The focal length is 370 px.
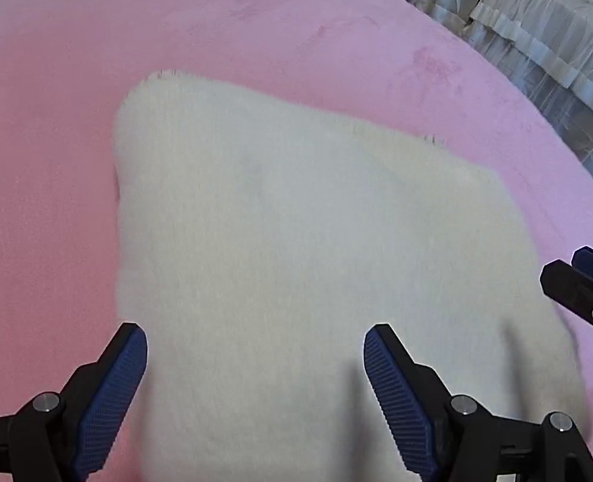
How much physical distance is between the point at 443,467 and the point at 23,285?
0.782ft

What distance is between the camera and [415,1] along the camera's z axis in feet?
3.964

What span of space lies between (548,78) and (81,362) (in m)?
1.271

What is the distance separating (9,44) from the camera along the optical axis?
0.371 m

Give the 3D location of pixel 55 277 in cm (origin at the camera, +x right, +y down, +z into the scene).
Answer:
(-15.1, 2.4, 19.4)

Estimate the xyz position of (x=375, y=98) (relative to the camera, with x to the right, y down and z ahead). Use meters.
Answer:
(0.095, -0.163, 0.396)

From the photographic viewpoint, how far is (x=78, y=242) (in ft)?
0.697

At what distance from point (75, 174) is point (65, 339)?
13.7 cm

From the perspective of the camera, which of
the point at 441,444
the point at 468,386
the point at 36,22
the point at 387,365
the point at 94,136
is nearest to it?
the point at 441,444

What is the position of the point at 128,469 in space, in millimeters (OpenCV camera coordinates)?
(-79, 114, 141)

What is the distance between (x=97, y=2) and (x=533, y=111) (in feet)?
2.607

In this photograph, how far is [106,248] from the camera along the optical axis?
0.216 metres

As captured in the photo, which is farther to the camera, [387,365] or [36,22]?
[36,22]

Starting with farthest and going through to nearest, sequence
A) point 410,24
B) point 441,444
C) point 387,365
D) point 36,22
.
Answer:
point 410,24
point 36,22
point 387,365
point 441,444

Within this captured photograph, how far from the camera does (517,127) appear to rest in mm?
450

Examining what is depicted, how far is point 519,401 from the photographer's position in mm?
173

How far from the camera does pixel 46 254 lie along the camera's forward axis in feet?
0.661

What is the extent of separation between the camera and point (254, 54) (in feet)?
1.348

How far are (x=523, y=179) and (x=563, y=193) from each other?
0.087 meters

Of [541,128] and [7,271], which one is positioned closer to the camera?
[7,271]

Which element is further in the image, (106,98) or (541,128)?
(541,128)

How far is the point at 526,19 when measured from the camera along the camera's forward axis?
2.724ft

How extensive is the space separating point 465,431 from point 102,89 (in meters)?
0.405
